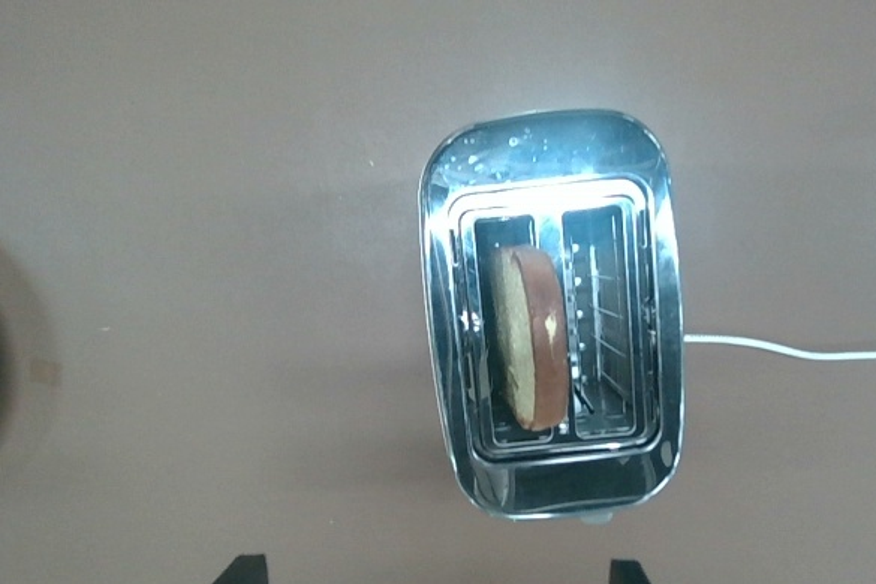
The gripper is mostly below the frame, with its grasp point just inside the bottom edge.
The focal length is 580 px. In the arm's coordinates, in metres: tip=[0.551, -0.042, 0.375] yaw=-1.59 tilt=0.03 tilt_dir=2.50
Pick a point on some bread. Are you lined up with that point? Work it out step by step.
Bread: at (527, 295)
Spot straight below the gripper: (467, 412)
Error right in the picture: about 0.034 m
Error up in the picture: about 0.074 m
Picture right, in the arm's axes = (cos(yaw), sin(yaw)) = (cos(-1.59), sin(-1.59)) = (-0.019, -1.000)
Picture up, in the arm's axes = (-sin(yaw), cos(yaw)) = (1.000, -0.019)
Move = error right * picture right + error up * picture up = 0.034 * (-0.019, -1.000) + 0.074 * (1.000, -0.019) = (0.073, -0.035) m
Target = tip + move = (0.551, -0.042) + (0.073, -0.035) = (0.624, -0.077) m
Length of the move = sqrt(0.073^2 + (-0.035)^2) = 0.081 m
Lined up (within 0.02 m)? 0.081 >= 0.02, so no
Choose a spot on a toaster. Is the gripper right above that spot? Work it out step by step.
Toaster: at (571, 183)
Spot straight below the gripper: (467, 412)
Error right in the picture: about 0.063 m
Error up in the picture: about 0.137 m
Picture right, in the arm's axes = (cos(yaw), sin(yaw)) = (cos(-1.59), sin(-1.59)) = (-0.019, -1.000)
Picture up, in the arm's axes = (-sin(yaw), cos(yaw)) = (1.000, -0.019)
Move = error right * picture right + error up * picture up = 0.063 * (-0.019, -1.000) + 0.137 * (1.000, -0.019) = (0.136, -0.066) m
Target = tip + move = (0.551, -0.042) + (0.136, -0.066) = (0.687, -0.108) m
Length of the move = sqrt(0.136^2 + (-0.066)^2) = 0.151 m
Lined up (within 0.02 m)? 0.151 >= 0.02, so no
